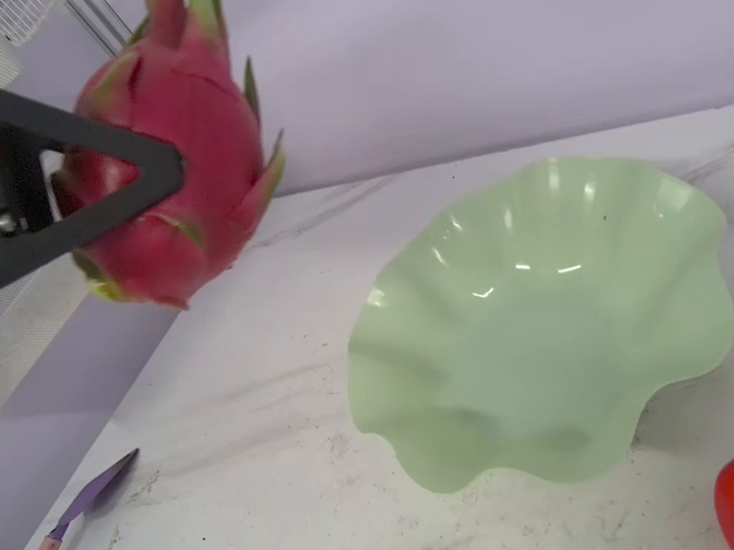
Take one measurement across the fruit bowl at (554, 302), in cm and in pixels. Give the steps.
Real size ≈ 21.1 cm
Opposite edges: (399, 460), (688, 185)
Size in the image = √((688 − 399)² + (460 − 185)²) = 399 px
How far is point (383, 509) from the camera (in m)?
0.344
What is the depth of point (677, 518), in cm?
24.6
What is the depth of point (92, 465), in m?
0.619
